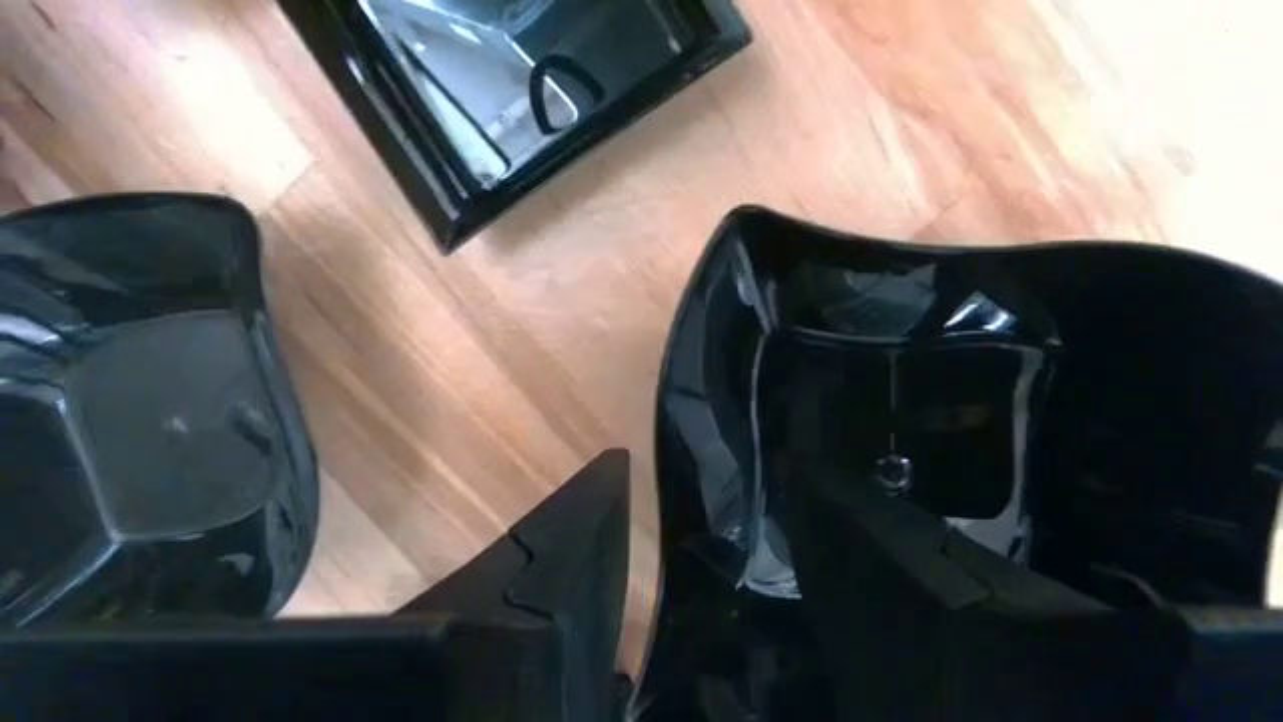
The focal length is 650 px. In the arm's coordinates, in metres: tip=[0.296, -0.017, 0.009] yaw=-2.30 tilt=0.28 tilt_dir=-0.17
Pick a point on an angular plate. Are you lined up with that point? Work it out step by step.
Angular plate: at (923, 382)
Where the gripper would land: (714, 472)
Gap right in the picture ≈ 0.033 m
Gap up in the picture ≈ 0.015 m
Picture right, in the arm's axes = (cos(yaw), sin(yaw)) = (cos(-2.30), sin(-2.30)) = (-0.666, -0.746)
Picture up, in the arm's axes = (-sin(yaw), cos(yaw)) = (0.746, -0.666)
Move = gap right × picture right + gap up × picture up = 0.033 × (-0.666, -0.746) + 0.015 × (0.746, -0.666) = (-0.011, -0.035) m
Goal = tip + move = (0.296, -0.017) + (-0.011, -0.035) = (0.285, -0.052) m
Distance to move = √((-0.011)² + (-0.035)²) = 0.037 m
Lined up (within 0.02 m)? 0.037 ≥ 0.02, so no
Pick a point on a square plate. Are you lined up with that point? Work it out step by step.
Square plate: at (510, 81)
Where the gripper would land: (714, 472)
Gap right in the picture ≈ -0.039 m
Gap up in the picture ≈ 0.068 m
Picture right, in the arm's axes = (cos(yaw), sin(yaw)) = (cos(-2.30), sin(-2.30)) = (-0.666, -0.746)
Picture up, in the arm's axes = (-sin(yaw), cos(yaw)) = (0.746, -0.666)
Move = gap right × picture right + gap up × picture up = -0.039 × (-0.666, -0.746) + 0.068 × (0.746, -0.666) = (0.077, -0.016) m
Goal = tip + move = (0.296, -0.017) + (0.077, -0.016) = (0.373, -0.033) m
Distance to move = √(0.077² + (-0.016)²) = 0.079 m
Lined up (within 0.02 m)? 0.079 ≥ 0.02, so no
